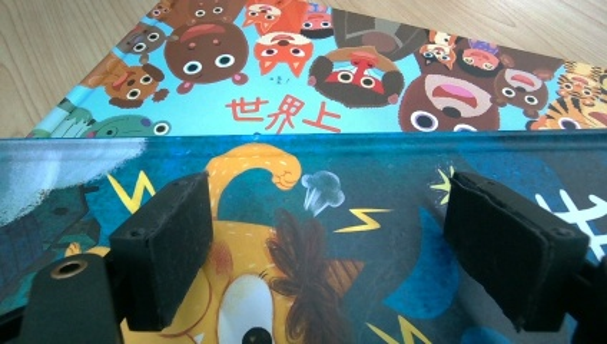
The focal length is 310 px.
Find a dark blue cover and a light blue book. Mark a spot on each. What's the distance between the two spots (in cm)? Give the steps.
Dark blue cover: at (344, 215), depth ~ 10.6 cm
Light blue book: at (287, 79), depth ~ 14.8 cm
Gap in the image plane ~ 6.2 cm
Depth gap = 14.8 - 10.6 = 4.2 cm
Distance = sqrt(gap in the image plane**2 + depth gap**2) = sqrt(6.2**2 + 4.2**2) = 7.5 cm
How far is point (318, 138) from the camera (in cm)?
12.2
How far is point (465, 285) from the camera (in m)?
0.094
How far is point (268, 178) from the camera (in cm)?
11.3
